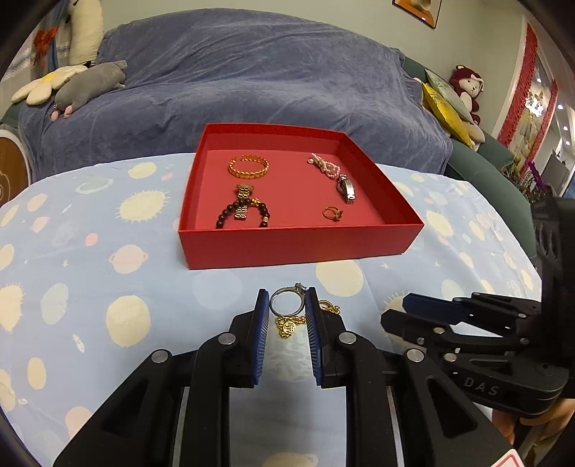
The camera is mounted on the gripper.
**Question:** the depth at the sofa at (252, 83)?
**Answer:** 77.3 centimeters

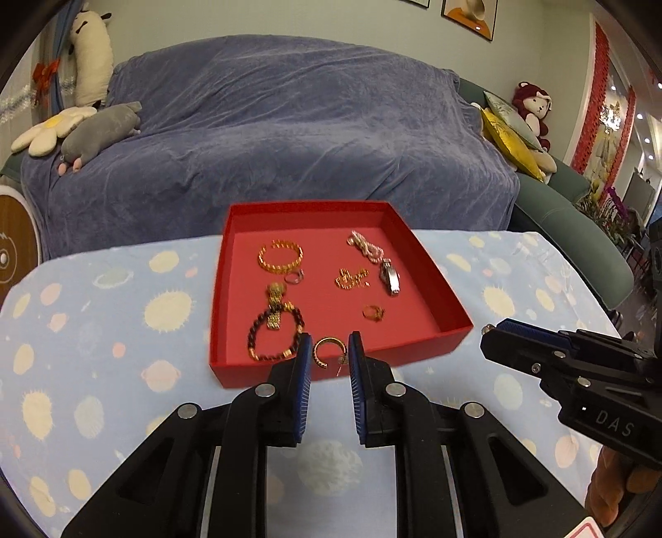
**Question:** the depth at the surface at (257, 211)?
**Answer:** 34.3 centimeters

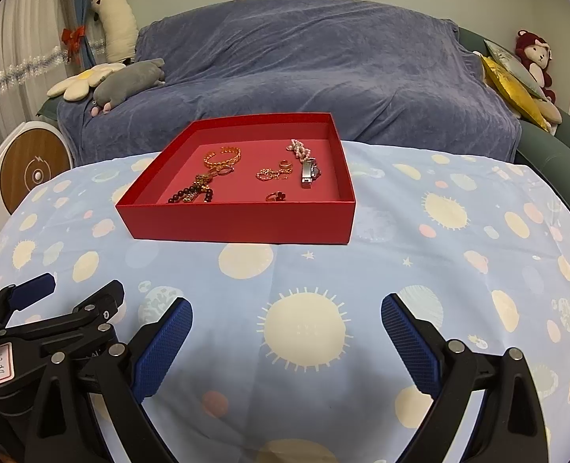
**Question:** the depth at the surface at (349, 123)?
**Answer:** 75.0 centimeters

